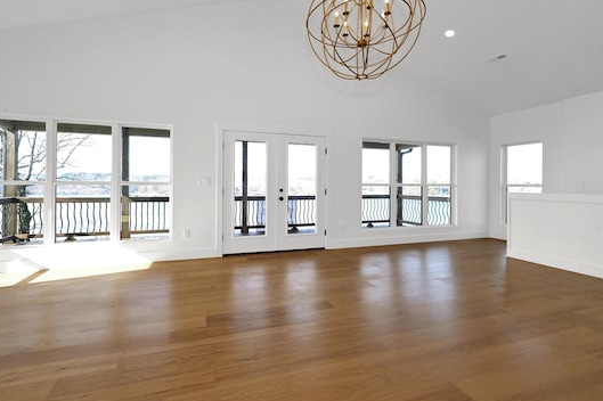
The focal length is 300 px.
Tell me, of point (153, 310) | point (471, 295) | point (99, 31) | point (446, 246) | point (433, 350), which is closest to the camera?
point (433, 350)

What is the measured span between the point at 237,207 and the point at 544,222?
463 centimetres

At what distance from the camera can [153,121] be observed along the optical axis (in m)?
4.37

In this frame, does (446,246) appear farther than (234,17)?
Yes

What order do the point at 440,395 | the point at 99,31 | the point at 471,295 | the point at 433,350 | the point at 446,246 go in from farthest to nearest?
the point at 446,246 → the point at 99,31 → the point at 471,295 → the point at 433,350 → the point at 440,395

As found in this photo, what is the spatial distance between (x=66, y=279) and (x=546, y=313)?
5.10m

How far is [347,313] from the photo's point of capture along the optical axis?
9.16 ft

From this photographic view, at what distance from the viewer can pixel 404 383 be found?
6.08ft

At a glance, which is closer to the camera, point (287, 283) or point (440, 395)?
point (440, 395)

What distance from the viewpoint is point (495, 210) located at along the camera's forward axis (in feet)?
23.0

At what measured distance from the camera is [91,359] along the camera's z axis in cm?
197

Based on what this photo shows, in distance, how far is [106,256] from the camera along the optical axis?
13.9 ft

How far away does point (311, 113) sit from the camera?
536 cm

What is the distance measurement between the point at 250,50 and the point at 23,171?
3.74m

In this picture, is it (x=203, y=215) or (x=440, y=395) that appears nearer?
(x=440, y=395)

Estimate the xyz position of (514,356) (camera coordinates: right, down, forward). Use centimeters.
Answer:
(143, 104, 219)

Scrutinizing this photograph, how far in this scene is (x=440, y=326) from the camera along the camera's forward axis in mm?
2604

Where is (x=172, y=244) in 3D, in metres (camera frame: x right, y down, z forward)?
(-1.99, 0.66, 4.57)

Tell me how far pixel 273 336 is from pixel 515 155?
6893mm

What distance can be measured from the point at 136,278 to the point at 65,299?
0.78 m

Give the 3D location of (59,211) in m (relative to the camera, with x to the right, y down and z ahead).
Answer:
(-3.41, 0.15, 4.07)

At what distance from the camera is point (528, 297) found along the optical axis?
3305mm

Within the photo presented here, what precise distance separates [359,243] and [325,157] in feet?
5.68
